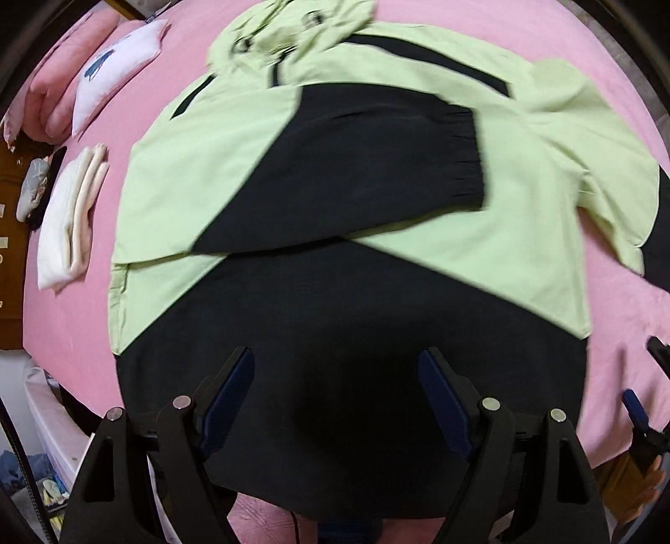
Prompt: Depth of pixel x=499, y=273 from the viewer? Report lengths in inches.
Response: 6.3

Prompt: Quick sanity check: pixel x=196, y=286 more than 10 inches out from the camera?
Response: nope

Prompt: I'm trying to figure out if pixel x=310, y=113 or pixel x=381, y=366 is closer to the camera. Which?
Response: pixel x=381, y=366

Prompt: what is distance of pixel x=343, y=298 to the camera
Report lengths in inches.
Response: 7.1

